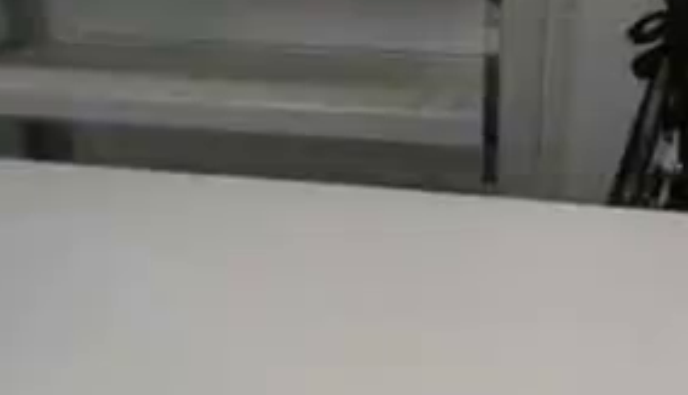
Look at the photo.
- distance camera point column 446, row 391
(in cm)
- approximately 35.5cm
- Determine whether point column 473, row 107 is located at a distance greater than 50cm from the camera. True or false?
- true
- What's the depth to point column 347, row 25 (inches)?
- approximately 56.5in
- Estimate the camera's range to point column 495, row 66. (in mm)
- approximately 904mm
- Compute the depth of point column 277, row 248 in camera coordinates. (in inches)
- approximately 20.4in
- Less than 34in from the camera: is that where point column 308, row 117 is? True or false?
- false
